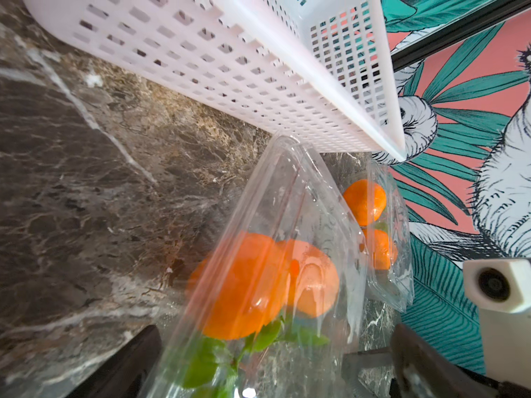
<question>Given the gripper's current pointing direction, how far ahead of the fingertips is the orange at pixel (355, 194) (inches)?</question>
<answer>Roughly 9.4 inches ahead of the tips.</answer>
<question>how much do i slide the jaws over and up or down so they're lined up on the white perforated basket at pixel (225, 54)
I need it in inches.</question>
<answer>0.9 inches to the left and 3.8 inches up should do it.</answer>
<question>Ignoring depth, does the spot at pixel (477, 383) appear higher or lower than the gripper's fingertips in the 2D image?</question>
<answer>In the 2D image, the spot at pixel (477, 383) appears lower than the gripper's fingertips.</answer>
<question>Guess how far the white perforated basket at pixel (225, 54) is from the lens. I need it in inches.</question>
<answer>Roughly 4.4 inches.</answer>
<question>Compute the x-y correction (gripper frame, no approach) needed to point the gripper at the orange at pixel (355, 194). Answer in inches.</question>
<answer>The in-plane displacement from the gripper axis to the orange at pixel (355, 194) amounts to 4.5 inches to the right and 2.0 inches down.</answer>
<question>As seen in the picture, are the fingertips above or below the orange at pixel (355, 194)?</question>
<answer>The fingertips appear below the orange at pixel (355, 194) in the picture.</answer>
